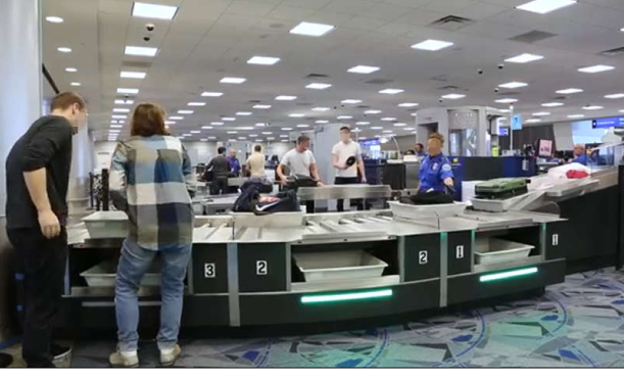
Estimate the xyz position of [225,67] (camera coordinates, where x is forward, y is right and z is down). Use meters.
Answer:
(10.22, -1.81, -2.52)

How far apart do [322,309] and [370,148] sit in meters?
14.9

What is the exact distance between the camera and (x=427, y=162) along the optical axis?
4370 mm

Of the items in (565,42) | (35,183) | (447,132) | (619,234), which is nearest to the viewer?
(35,183)

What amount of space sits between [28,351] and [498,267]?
2748 millimetres

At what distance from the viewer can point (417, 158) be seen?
9.05 metres

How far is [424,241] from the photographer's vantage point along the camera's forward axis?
2949mm

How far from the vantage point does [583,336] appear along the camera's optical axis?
2883 mm

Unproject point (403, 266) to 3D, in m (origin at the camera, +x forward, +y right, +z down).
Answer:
(2.89, 0.55, 0.46)

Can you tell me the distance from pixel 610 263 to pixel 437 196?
7.88ft

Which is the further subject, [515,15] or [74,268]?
[515,15]

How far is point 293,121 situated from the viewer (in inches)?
855

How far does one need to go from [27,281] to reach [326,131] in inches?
377

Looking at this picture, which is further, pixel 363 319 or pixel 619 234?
pixel 619 234

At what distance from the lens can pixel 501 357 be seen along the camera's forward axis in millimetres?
2590

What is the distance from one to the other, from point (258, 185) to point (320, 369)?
2.33 m

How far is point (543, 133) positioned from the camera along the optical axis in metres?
25.2

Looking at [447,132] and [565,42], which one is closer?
[565,42]

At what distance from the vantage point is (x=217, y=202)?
15.4 feet

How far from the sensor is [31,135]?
7.29ft

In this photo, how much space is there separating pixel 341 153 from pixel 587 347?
4128mm

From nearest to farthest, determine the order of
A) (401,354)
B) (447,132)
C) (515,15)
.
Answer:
(401,354), (515,15), (447,132)

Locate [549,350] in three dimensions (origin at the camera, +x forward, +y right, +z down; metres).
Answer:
(2.67, 1.31, 0.90)
